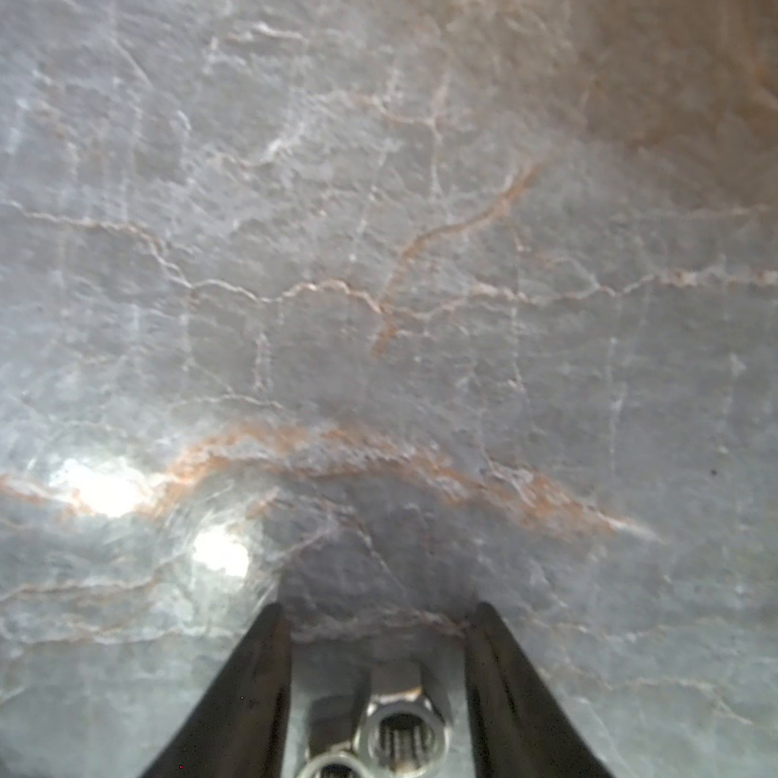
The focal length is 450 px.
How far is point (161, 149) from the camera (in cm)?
8.3
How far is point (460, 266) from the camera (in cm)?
8.6
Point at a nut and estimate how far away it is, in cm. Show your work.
Location: (404, 733)
Edge pixels: (362, 710), (449, 729)
Size in pixels = sqrt((449 - 362)^2 + (729 - 710)^2) = 89 px
True size: about 1.8 cm
Depth = focal length * true size / size in pixels = 450 * 1.8 / 89 = 9.1 cm
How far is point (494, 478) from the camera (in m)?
0.09
